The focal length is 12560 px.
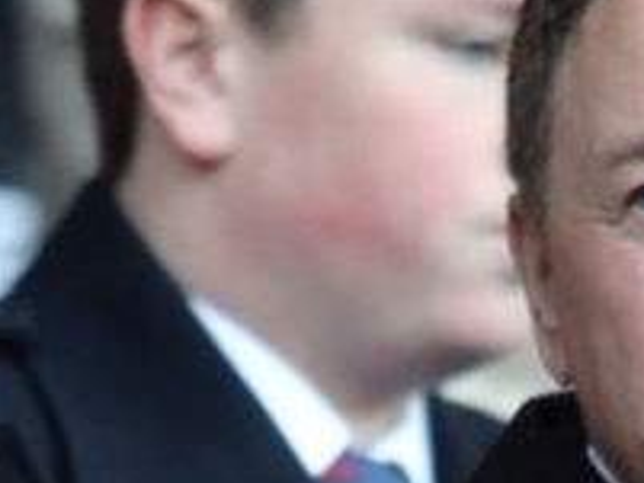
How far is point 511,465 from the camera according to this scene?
822 cm

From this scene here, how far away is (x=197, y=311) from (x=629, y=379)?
2.00m

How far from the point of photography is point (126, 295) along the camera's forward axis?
9.87m

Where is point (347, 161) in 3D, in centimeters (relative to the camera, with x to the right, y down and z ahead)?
(2, -7, 1025)

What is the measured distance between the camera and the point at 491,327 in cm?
1025

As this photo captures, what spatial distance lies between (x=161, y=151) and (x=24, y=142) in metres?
1.43

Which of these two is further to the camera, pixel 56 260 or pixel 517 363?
pixel 517 363

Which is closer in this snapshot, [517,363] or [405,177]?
[405,177]

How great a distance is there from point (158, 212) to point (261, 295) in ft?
0.42

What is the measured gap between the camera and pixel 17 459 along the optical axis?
27.3 ft

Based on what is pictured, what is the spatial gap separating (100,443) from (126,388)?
170 millimetres

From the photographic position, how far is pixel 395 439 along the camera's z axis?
33.5 ft

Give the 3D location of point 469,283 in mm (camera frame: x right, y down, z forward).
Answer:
(120, 34, 10244)

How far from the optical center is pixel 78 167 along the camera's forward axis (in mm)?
11734

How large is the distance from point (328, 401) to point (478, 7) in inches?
14.3

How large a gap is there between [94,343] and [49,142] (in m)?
1.90

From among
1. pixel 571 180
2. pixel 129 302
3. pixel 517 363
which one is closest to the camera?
pixel 571 180

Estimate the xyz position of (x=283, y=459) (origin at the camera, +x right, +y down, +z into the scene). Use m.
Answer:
(-0.03, 0.17, 9.70)

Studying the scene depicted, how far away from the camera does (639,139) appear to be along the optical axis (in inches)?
320

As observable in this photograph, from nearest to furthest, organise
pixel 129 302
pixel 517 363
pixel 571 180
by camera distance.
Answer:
1. pixel 571 180
2. pixel 129 302
3. pixel 517 363

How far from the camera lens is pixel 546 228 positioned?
8.28m

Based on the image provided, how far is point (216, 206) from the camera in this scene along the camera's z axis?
10172mm
